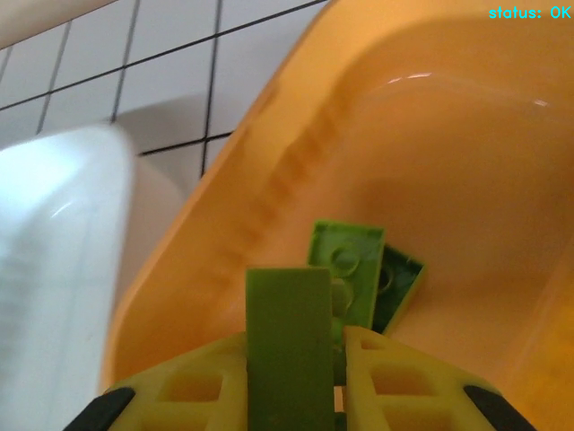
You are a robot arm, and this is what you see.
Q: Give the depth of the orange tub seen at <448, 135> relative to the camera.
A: 189mm.
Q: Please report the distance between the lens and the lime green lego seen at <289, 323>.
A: 74mm.
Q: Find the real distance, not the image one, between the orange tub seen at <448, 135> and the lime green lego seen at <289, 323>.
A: 159mm.
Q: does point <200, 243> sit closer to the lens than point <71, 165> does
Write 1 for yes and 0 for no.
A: 1
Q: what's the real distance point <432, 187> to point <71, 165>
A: 238mm.
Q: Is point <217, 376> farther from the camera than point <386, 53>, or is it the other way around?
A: Point <386, 53>.
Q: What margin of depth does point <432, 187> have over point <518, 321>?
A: 32mm.
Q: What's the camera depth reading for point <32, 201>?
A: 269mm.
